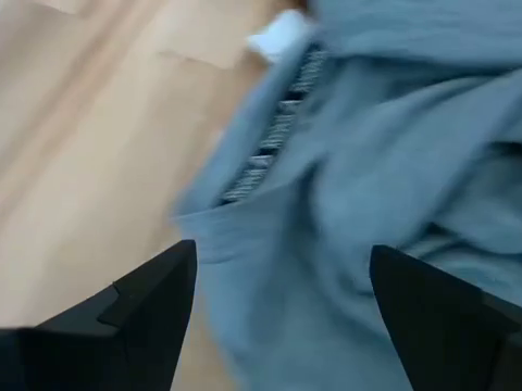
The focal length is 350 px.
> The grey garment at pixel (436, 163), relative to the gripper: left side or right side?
Right
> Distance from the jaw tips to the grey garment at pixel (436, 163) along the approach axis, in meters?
Approx. 0.022 meters
